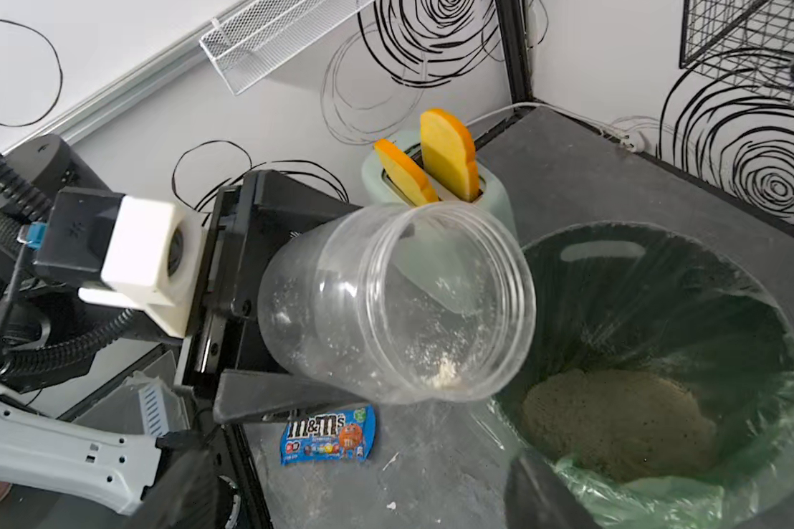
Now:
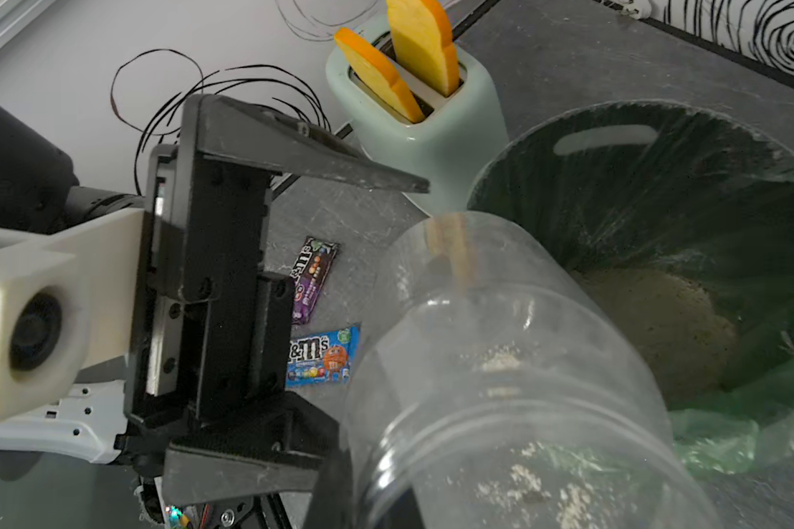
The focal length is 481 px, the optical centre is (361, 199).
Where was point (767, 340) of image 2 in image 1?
[737, 431]
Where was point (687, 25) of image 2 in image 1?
[676, 161]
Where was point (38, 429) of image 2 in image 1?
[75, 471]
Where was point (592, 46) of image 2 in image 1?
[594, 172]
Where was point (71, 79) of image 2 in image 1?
[143, 159]
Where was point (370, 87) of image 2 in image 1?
[400, 189]
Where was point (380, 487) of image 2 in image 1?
moved
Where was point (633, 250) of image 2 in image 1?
[628, 351]
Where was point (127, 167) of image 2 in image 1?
hidden
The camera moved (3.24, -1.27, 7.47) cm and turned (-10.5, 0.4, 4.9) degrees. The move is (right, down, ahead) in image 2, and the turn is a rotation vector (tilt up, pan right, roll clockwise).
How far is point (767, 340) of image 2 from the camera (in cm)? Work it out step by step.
Same point in image 1: (737, 431)
Lens distortion: small, but non-square pixels can throw off triangulation
Depth by eye: about 27.0 cm
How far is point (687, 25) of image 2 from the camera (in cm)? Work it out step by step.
Same point in image 1: (676, 161)
Lens distortion: small, but non-square pixels can throw off triangulation
Depth by eye: about 62.7 cm
